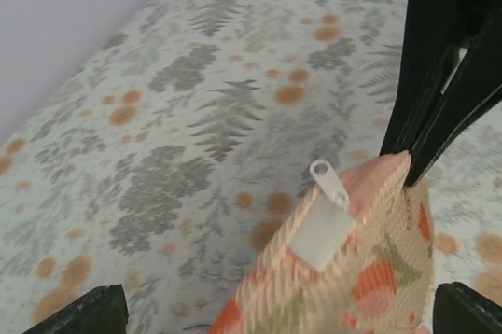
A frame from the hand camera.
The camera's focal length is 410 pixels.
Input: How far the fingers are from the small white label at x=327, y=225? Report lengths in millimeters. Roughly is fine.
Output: 49
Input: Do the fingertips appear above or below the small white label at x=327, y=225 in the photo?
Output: below
